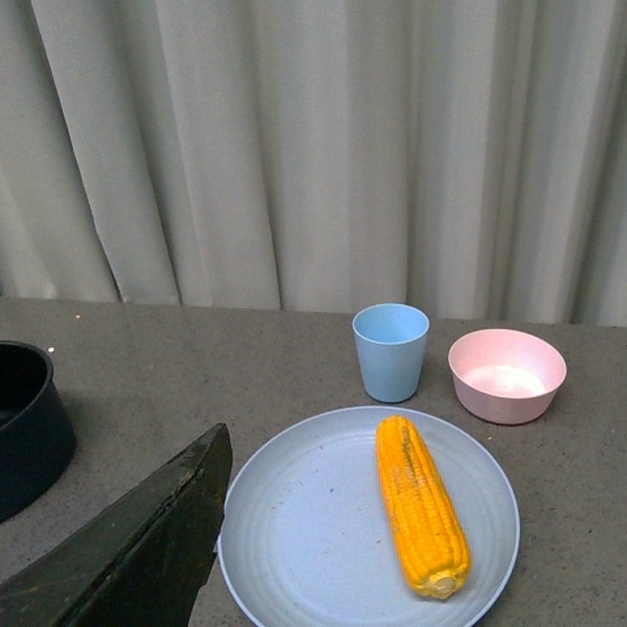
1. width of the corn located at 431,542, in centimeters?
4.7 cm.
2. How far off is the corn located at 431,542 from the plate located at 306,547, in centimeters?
10.8 cm.
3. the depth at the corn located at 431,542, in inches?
13.5 in.
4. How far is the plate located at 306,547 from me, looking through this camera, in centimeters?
39.5 cm.
